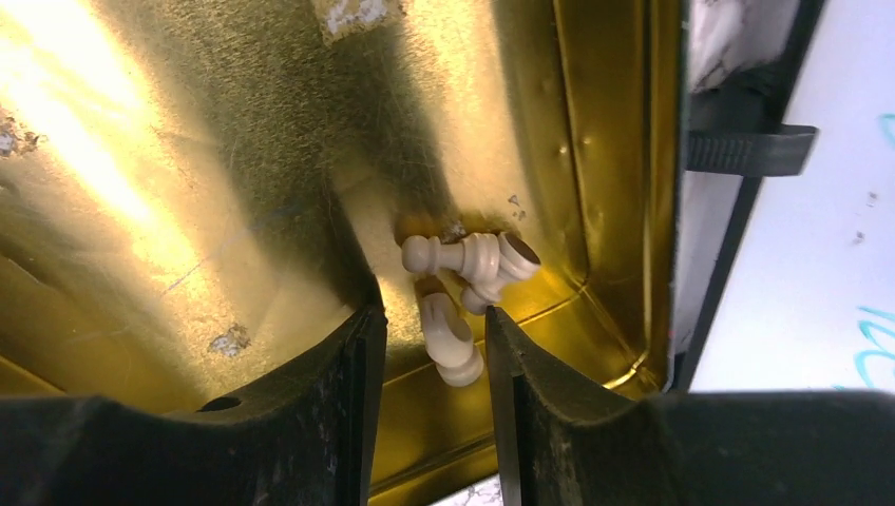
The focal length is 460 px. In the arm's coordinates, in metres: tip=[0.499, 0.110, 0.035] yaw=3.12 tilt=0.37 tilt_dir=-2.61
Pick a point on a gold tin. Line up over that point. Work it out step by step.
Gold tin: pixel (190, 158)
Spot straight below the gripper: (431, 309)
Gap right in the picture ≈ -0.054 m
Gap up in the picture ≈ 0.059 m
Picture right, in the arm's axes = (cos(yaw), sin(yaw)) = (cos(3.12), sin(3.12)) = (-1.000, 0.022)
Picture up, in the arm's axes = (-sin(yaw), cos(yaw)) = (-0.022, -1.000)
Move = gap right * picture right + gap up * picture up = -0.054 * (-1.000, 0.022) + 0.059 * (-0.022, -1.000) = (0.053, -0.060) m
Target = tip + move = (0.499, 0.110) + (0.053, -0.060) = (0.552, 0.050) m
Distance to move = sqrt(0.053^2 + (-0.060)^2) = 0.080 m
Lined up already (within 0.02 m)? 0.080 >= 0.02, so no
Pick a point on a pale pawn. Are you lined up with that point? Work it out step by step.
Pale pawn: pixel (451, 343)
Spot straight below the gripper: (431, 309)
Gap right in the picture ≈ 0.004 m
Gap up in the picture ≈ -0.010 m
Picture right, in the arm's axes = (cos(yaw), sin(yaw)) = (cos(3.12), sin(3.12)) = (-1.000, 0.022)
Picture up, in the arm's axes = (-sin(yaw), cos(yaw)) = (-0.022, -1.000)
Move = gap right * picture right + gap up * picture up = 0.004 * (-1.000, 0.022) + (-0.010) * (-0.022, -1.000) = (-0.004, 0.010) m
Target = tip + move = (0.499, 0.110) + (-0.004, 0.010) = (0.495, 0.120) m
Distance to move = sqrt((-0.004)^2 + 0.010^2) = 0.011 m
Lined up (within 0.02 m)? 0.011 < 0.02, so yes
